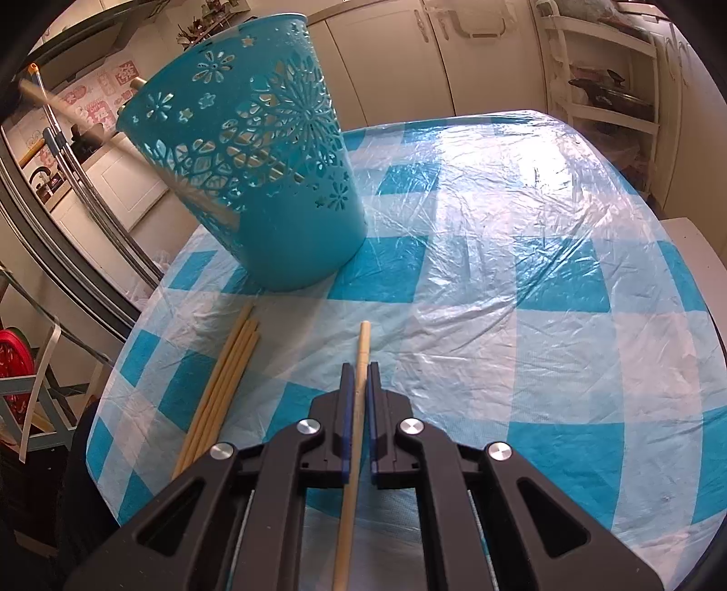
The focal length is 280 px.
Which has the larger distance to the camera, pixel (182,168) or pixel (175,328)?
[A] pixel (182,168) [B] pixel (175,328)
[B]
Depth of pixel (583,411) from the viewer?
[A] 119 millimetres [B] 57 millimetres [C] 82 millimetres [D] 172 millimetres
[C]
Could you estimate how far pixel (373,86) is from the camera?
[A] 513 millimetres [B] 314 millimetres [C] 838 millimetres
[C]
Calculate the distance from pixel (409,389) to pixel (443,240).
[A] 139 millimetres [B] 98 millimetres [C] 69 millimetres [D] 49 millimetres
[B]
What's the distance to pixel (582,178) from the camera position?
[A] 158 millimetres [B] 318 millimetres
[A]
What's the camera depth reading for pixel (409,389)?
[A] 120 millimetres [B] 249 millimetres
[A]
